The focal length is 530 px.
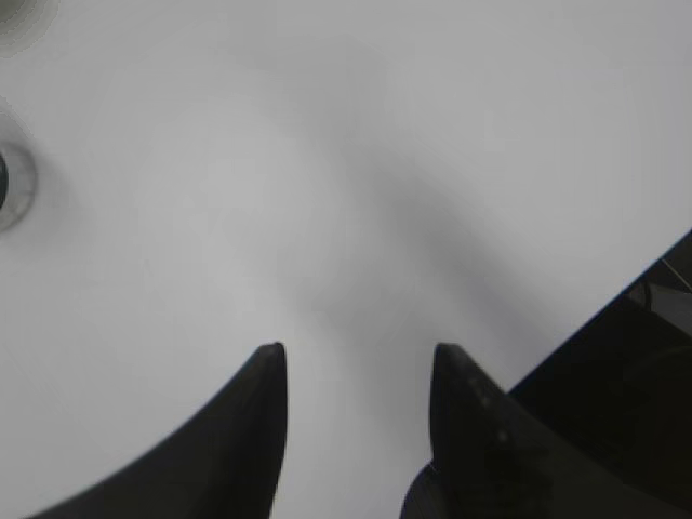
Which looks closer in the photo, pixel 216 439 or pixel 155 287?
pixel 216 439

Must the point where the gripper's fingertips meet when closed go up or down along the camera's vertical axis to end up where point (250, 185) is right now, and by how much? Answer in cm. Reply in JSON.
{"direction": "up", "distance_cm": 6.5}

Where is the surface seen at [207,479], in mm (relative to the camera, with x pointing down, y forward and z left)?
(31, 69, 18)

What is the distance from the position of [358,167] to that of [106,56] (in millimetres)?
164

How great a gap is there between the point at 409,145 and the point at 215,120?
115 millimetres

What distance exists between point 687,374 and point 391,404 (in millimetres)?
410

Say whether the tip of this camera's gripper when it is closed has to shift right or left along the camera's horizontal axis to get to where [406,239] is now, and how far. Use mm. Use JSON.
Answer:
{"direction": "right", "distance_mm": 33}

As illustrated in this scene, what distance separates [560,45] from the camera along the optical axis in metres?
0.309

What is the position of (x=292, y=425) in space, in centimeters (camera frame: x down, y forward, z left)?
(10.6, 30.9, 3.1)

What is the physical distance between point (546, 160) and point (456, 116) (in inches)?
2.26

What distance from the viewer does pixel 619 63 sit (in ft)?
1.010

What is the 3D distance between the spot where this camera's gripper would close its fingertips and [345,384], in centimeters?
19.5

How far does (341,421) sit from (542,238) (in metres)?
0.156

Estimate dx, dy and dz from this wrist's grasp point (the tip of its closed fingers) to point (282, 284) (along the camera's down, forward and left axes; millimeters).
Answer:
(-6, 191, 40)

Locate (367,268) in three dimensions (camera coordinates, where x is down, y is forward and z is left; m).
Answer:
(0.016, 0.310, -0.012)

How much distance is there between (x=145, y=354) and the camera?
31.3 centimetres

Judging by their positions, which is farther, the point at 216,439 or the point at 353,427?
the point at 353,427

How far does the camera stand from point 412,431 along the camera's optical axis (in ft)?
1.005

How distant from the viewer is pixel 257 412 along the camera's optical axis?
0.296 ft

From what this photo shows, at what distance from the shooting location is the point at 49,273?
317 mm

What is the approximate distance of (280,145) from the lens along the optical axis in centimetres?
31.4

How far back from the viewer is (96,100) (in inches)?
12.56

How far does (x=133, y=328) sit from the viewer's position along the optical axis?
1.030ft

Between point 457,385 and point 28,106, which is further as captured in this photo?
point 28,106

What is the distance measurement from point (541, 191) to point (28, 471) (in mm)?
340
